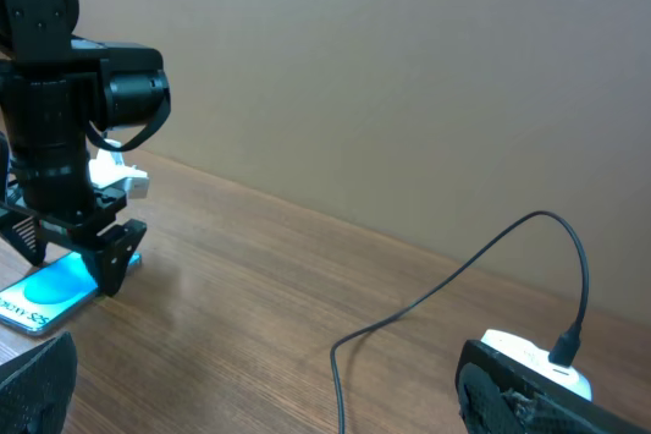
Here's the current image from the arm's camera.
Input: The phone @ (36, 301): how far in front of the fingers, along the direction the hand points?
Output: 21.6 centimeters
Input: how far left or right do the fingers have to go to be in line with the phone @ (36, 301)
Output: left by 21.0 centimeters
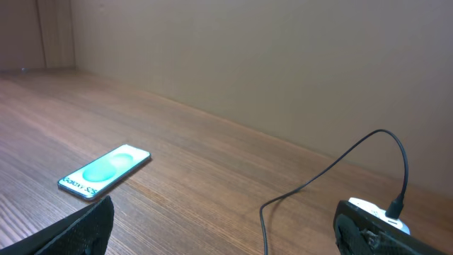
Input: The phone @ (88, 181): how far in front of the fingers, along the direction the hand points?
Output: 21.2 centimeters
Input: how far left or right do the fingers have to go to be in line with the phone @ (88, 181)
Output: left by 21.1 centimeters
